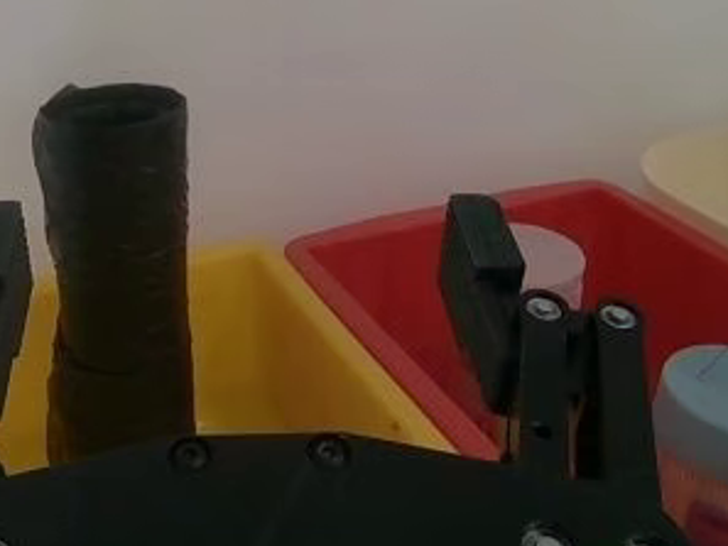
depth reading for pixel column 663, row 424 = 35 centimeters
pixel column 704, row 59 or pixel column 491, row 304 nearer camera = pixel column 491, row 304
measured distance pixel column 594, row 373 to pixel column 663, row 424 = 21 centimeters
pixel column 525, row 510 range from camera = 12 centimeters
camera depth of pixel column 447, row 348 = 48 centimeters
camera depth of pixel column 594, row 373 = 16 centimeters
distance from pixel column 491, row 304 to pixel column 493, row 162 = 38 centimeters
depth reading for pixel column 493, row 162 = 54 centimeters
